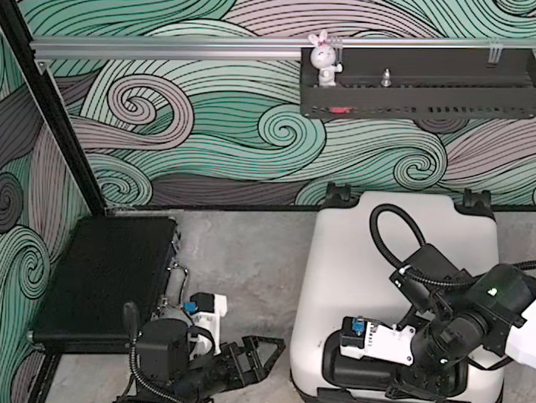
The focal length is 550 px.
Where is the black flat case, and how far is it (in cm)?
(108, 285), 106.7 cm
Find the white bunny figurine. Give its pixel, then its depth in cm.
(323, 55), 89.6 cm
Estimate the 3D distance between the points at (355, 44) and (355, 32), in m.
0.021
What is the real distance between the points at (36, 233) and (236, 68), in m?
0.482
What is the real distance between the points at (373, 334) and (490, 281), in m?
0.172
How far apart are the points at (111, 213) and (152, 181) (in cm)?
12.7
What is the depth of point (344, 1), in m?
0.910
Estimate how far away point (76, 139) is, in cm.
112.7
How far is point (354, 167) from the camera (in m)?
1.200
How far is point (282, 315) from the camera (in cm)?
104.9
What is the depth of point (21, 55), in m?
0.963
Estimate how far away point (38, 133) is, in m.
1.042
